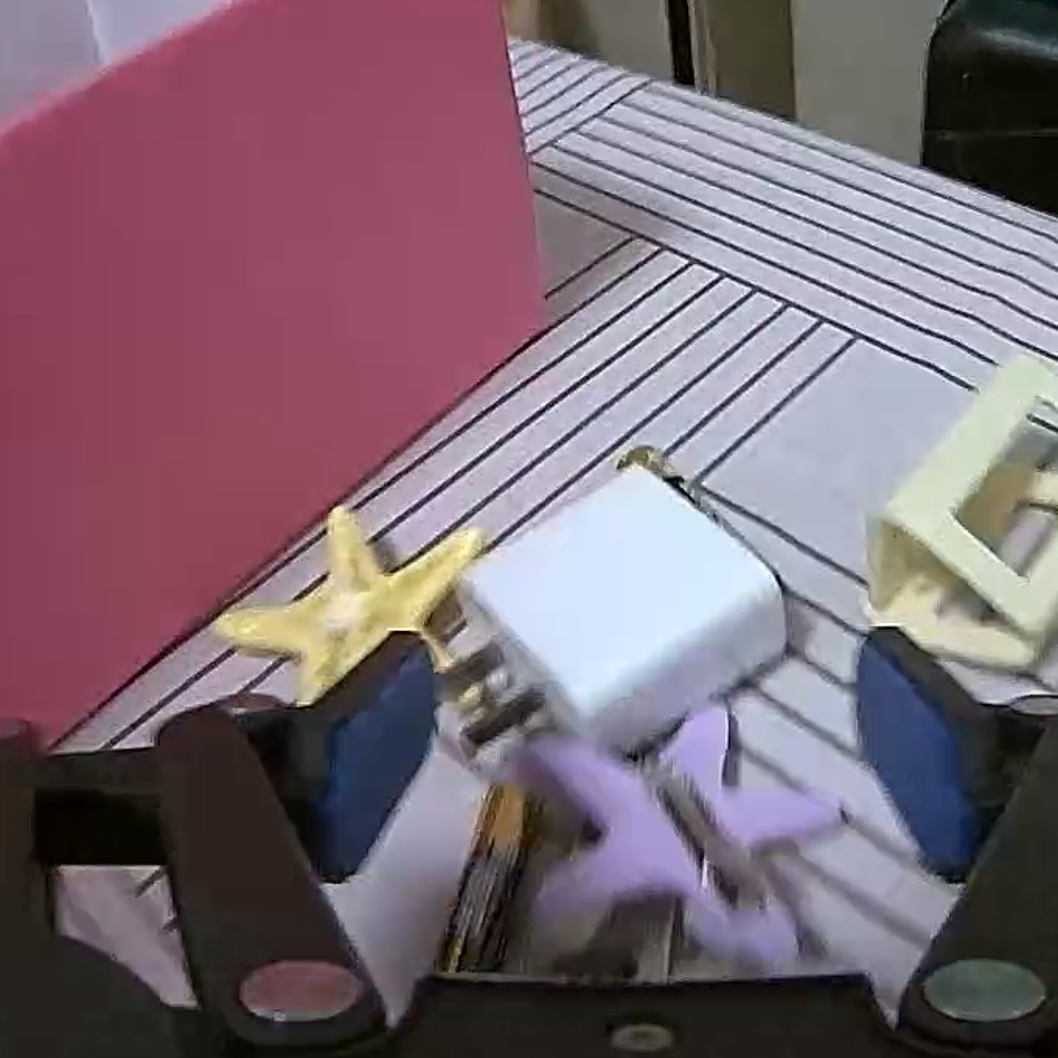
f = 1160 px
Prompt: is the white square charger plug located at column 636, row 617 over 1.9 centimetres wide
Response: Yes

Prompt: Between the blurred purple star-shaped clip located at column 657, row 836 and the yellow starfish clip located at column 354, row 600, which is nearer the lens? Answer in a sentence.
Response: Looking at the yellow starfish clip located at column 354, row 600 and the blurred purple star-shaped clip located at column 657, row 836, the camera sits closer to the blurred purple star-shaped clip.

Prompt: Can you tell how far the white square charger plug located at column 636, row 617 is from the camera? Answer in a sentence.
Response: The depth of the white square charger plug located at column 636, row 617 is 194 millimetres.

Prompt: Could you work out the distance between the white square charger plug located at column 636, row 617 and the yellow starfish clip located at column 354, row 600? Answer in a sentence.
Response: Taking depth into account, the white square charger plug located at column 636, row 617 and the yellow starfish clip located at column 354, row 600 are 59 millimetres apart.

